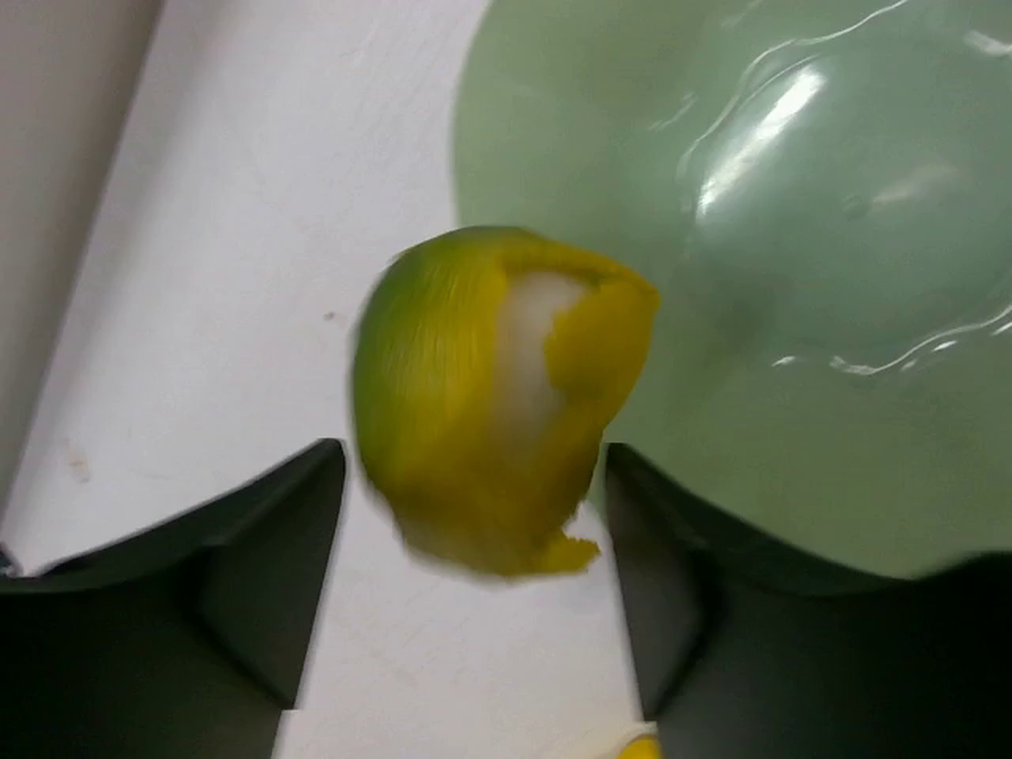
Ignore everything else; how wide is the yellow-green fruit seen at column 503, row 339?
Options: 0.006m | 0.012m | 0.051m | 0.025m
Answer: 0.051m
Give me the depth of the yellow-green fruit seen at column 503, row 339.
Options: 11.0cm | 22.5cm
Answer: 11.0cm
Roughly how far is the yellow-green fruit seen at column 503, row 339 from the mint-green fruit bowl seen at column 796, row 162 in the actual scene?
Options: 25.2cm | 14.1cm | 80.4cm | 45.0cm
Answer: 14.1cm
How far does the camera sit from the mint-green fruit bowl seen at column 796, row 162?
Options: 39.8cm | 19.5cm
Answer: 19.5cm
